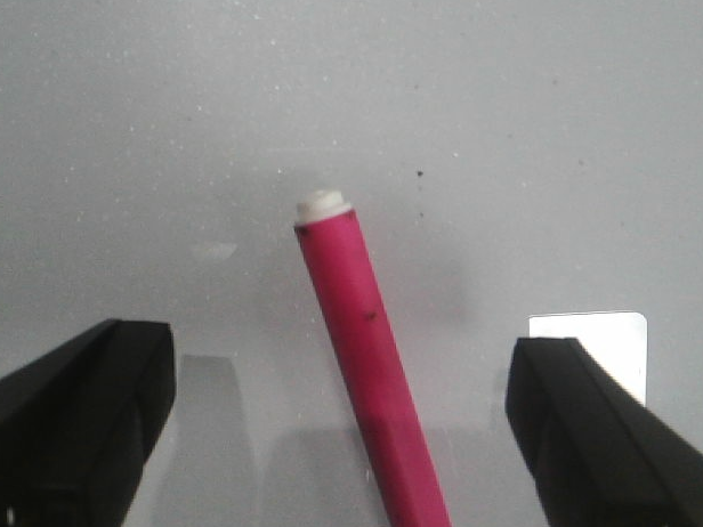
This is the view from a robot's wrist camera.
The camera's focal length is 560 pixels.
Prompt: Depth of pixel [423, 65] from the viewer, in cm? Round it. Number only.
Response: 14

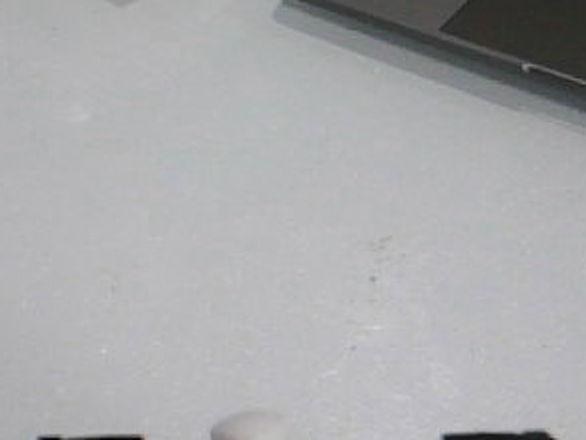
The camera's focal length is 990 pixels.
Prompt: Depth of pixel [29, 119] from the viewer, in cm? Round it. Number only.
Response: 39

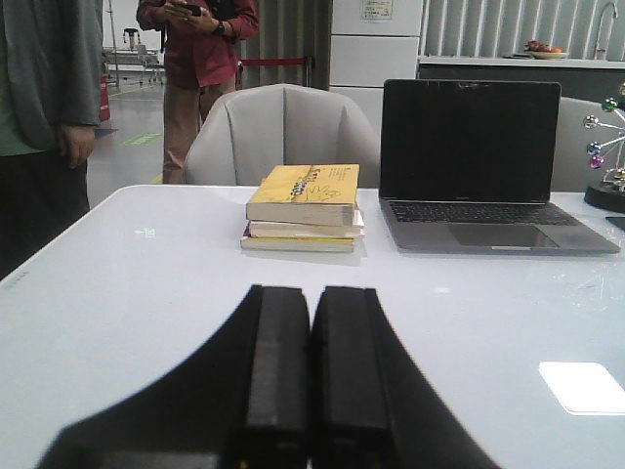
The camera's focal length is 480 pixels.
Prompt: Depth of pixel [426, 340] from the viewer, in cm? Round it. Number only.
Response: 46

